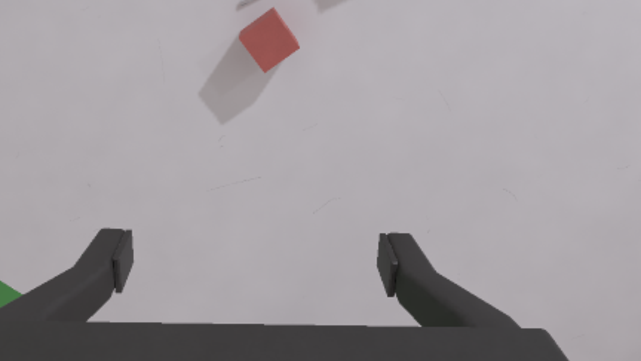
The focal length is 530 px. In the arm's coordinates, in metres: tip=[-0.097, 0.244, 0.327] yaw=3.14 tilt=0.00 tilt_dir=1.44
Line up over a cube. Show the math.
Cube: pixel (269, 40)
Where the gripper would land: (258, 61)
Offset right in the picture ~ 0.007 m
Offset up in the picture ~ 0.023 m
Picture right, in the arm's axes = (cos(yaw), sin(yaw)) = (cos(3.14), sin(3.14)) = (-1.000, 0.002)
Picture up, in the arm's axes = (-sin(yaw), cos(yaw)) = (-0.002, -1.000)
Move = offset right * picture right + offset up * picture up = 0.007 * (-1.000, 0.002) + 0.023 * (-0.002, -1.000) = (-0.007, -0.023) m
New position = tip + move = (-0.097, 0.244) + (-0.007, -0.023) = (-0.104, 0.221) m
Distance to move = sqrt((-0.007)**2 + (-0.023)**2) = 0.024 m
Lined up before the move (within 0.02 m)? 0.024 >= 0.02, so no
